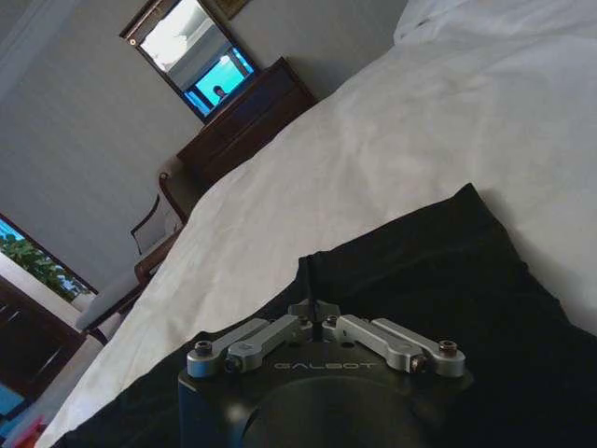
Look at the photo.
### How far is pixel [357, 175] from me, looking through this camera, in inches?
19.7 in

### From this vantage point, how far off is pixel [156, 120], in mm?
3359 mm

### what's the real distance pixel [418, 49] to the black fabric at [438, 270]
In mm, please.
737 mm

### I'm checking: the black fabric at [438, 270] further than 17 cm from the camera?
Yes

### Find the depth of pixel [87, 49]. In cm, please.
311.7 cm

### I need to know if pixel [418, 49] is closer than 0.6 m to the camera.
No

